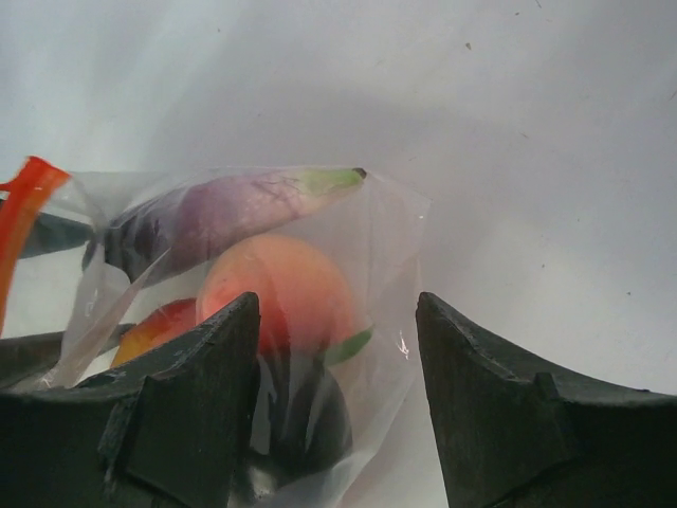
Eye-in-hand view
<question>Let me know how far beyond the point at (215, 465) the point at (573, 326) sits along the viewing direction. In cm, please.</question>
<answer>9.6 cm.</answer>
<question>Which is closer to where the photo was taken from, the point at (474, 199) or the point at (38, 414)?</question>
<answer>The point at (38, 414).</answer>
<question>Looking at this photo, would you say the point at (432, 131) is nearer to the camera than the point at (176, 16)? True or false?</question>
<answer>True.</answer>
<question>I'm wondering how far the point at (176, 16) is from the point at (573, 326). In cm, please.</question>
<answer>30.0 cm.</answer>
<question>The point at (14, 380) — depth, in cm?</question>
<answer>14.9 cm.</answer>
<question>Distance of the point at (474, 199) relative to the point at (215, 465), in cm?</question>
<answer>16.6 cm.</answer>
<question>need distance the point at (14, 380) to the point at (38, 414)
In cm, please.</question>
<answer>14.1 cm.</answer>
